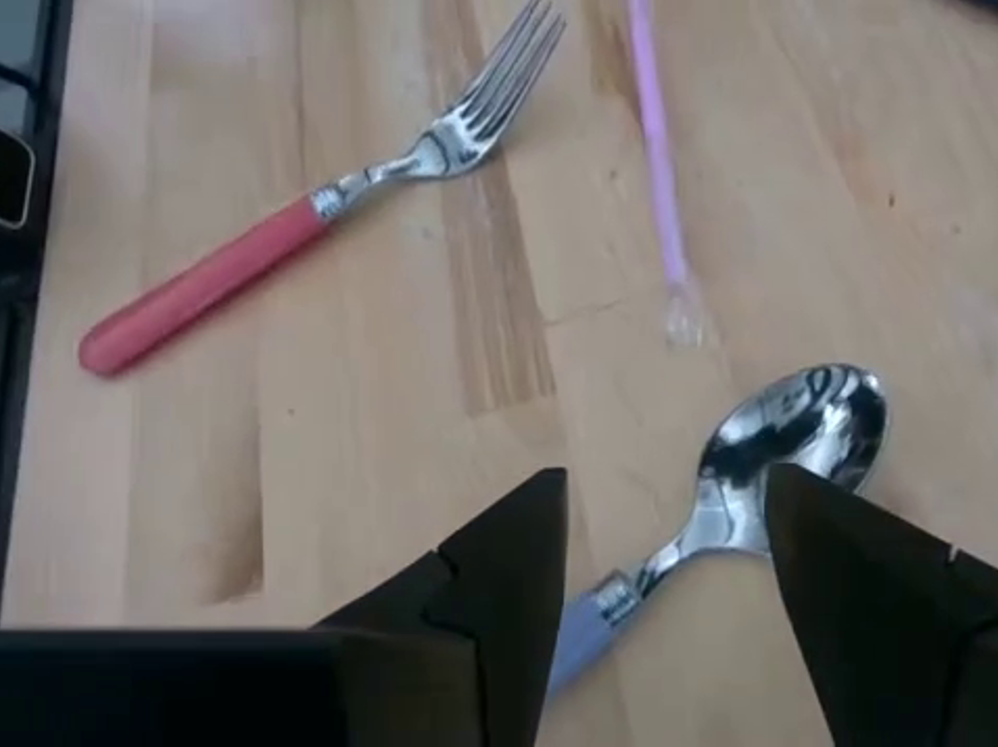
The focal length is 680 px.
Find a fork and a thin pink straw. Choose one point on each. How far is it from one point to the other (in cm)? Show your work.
Fork: at (456, 142), depth ≈ 22.3 cm
Thin pink straw: at (669, 266), depth ≈ 19.5 cm
Gap in the image plane ≈ 8.1 cm
Depth gap = 22.3 - 19.5 = 2.8 cm
Total distance = sqrt(gap in the image plane^2 + depth gap^2) = sqrt(8.1^2 + 2.8^2) = 8.6 cm
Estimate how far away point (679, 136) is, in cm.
20.9
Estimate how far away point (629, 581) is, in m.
0.168
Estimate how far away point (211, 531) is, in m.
0.201
